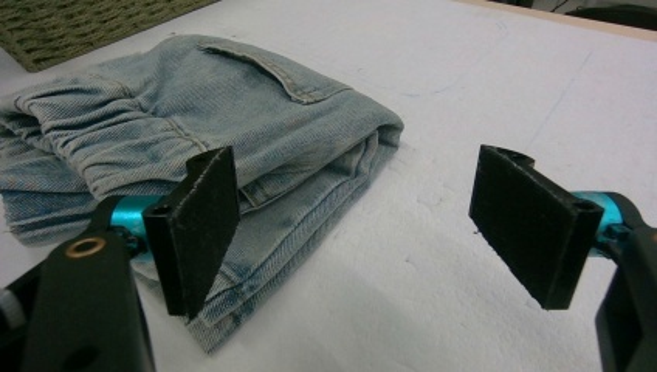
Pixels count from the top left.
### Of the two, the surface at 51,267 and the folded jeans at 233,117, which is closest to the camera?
I'd say the surface at 51,267.

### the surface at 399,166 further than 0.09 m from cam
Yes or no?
Yes.

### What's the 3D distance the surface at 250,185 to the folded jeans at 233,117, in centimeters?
My estimate is 4.3 cm.

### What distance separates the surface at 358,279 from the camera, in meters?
Maybe 0.159 m.

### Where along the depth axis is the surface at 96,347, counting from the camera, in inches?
The surface at 96,347 sits about 1.9 in away.

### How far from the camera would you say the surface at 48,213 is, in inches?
6.1 in or so.

